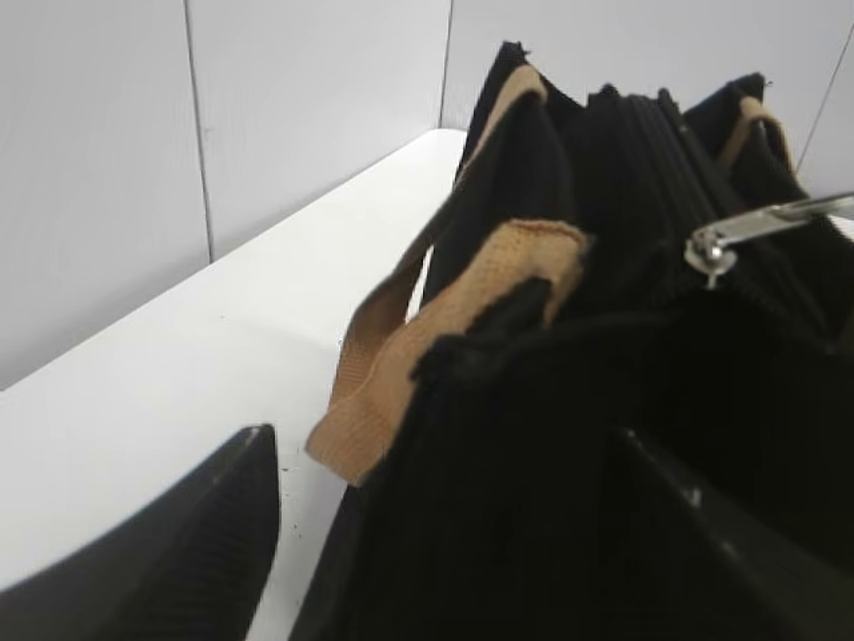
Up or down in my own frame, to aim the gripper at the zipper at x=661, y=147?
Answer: Up
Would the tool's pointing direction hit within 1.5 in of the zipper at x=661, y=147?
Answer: No
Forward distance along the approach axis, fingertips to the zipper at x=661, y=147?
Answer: 5.1 cm
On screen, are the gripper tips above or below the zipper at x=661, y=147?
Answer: Below
